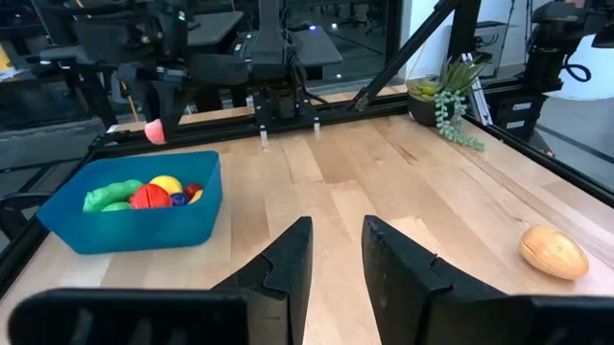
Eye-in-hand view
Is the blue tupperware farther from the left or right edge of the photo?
right
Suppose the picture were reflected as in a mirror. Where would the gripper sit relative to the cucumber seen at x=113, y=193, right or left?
left
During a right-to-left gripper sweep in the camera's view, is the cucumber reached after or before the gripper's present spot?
after
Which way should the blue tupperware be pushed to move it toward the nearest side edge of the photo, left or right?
left
